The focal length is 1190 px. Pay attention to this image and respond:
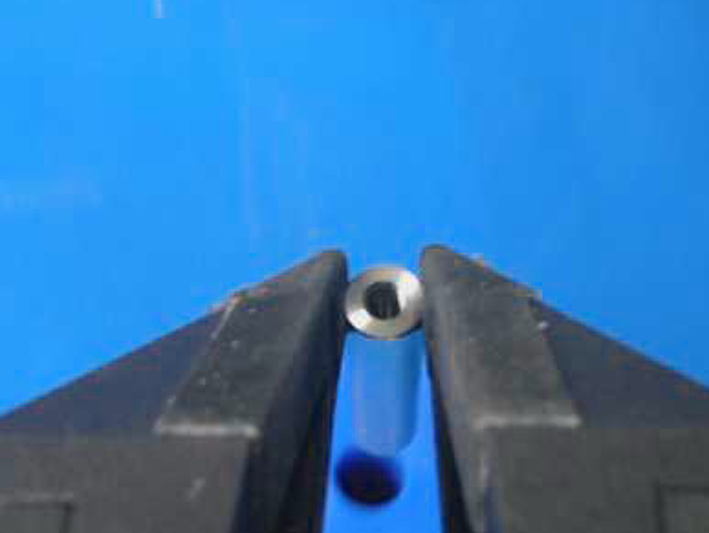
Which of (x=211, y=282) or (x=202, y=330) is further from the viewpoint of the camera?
(x=211, y=282)

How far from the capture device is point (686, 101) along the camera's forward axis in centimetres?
32.3

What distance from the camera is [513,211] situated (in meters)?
0.304

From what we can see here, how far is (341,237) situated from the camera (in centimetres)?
29.8

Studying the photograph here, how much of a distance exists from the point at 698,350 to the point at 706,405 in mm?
203

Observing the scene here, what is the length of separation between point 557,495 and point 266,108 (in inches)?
9.74

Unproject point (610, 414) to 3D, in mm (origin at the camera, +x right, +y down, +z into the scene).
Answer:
(19, 11, 90)

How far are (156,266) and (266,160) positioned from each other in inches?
1.61

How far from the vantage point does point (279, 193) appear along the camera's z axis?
304 mm

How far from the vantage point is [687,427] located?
0.086 m

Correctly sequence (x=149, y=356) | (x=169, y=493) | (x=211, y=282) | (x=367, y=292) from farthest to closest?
1. (x=211, y=282)
2. (x=367, y=292)
3. (x=149, y=356)
4. (x=169, y=493)

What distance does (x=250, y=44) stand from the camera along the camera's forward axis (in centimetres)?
32.7

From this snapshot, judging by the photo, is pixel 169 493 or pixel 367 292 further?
pixel 367 292

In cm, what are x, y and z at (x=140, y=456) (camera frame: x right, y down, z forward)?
(-1.5, 1.3, 8.3)

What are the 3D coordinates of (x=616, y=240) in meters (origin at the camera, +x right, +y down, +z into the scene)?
(0.067, -0.007, 0.301)

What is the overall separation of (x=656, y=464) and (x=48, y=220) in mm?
238

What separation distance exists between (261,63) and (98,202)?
60 millimetres

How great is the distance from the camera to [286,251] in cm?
29.6

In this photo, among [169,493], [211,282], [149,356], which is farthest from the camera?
[211,282]

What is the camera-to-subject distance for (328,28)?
331 mm

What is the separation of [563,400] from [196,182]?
0.221 m

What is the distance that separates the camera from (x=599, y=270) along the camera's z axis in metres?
0.297

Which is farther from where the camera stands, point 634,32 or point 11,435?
point 634,32
